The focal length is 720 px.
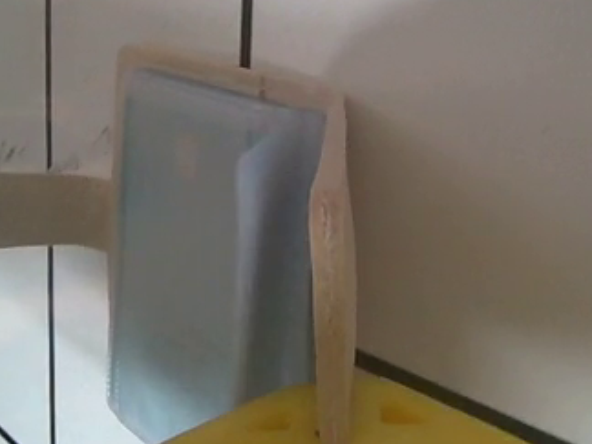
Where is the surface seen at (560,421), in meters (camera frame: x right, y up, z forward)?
(0.043, -0.032, 0.120)

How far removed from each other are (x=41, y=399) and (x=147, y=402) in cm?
9.8

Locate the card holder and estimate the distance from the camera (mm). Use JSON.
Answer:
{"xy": [209, 276], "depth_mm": 165}

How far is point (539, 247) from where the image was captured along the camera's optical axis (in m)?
0.117

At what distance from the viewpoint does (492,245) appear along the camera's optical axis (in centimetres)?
12.3

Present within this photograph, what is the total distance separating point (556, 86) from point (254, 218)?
6.7 centimetres

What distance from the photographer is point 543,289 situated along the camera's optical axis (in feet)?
0.387

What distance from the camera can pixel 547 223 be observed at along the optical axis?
11.5cm

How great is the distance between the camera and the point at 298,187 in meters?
0.149

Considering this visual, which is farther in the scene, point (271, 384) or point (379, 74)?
point (271, 384)

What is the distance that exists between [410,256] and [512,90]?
0.038 meters

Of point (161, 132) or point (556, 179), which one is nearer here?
point (556, 179)

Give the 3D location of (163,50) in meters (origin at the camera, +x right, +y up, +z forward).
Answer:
(-0.034, 0.044, 0.184)

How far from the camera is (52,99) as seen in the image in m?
0.234

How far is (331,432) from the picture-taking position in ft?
0.250

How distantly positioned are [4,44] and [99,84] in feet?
0.222

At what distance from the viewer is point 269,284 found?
155mm

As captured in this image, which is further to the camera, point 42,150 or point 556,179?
point 42,150
